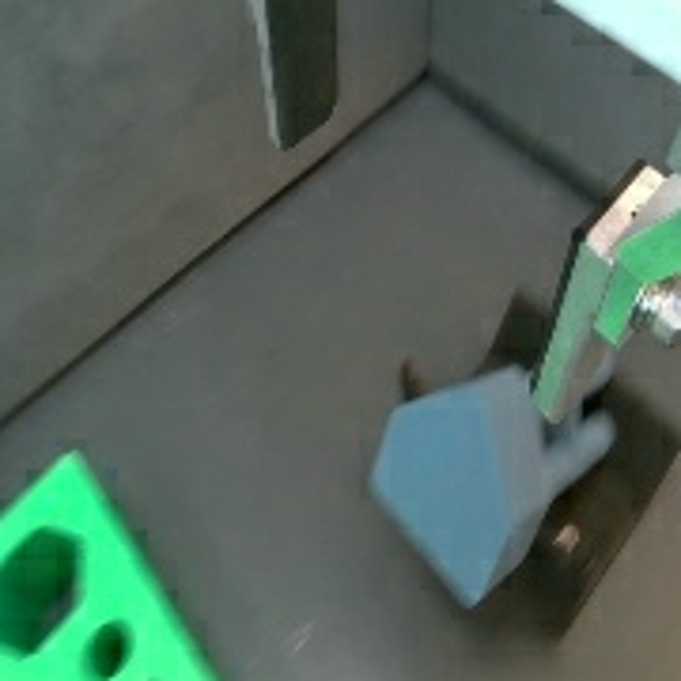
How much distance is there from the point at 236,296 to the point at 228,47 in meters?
0.150

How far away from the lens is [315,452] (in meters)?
0.385

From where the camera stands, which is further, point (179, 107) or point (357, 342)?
point (179, 107)

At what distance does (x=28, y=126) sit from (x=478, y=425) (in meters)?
0.362

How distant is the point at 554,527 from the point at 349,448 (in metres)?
0.130

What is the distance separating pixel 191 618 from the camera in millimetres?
346

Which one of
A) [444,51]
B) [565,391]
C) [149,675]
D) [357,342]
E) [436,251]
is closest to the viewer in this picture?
[565,391]

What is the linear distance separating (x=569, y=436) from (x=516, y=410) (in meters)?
0.096

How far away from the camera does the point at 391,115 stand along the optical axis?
21.03 inches

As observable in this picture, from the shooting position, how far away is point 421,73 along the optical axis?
0.547m

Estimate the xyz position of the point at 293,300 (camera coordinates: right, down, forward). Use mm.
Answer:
(-35, -22, 448)

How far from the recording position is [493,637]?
1.037 ft

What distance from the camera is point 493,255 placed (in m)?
0.442

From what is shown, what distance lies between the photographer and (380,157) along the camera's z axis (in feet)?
1.677

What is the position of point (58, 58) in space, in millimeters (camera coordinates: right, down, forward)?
(-199, -150, 431)

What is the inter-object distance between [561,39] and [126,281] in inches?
14.50

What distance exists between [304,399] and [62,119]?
0.229m

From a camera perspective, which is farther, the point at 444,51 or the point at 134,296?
the point at 444,51

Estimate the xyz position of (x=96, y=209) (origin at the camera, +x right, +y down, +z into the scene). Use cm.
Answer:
(-17.7, -7.1, 44.3)

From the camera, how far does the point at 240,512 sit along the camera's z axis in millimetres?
373

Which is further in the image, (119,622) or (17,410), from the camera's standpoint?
(17,410)

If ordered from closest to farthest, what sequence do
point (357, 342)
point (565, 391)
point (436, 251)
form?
point (565, 391), point (357, 342), point (436, 251)

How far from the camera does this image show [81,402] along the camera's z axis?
43.0 cm
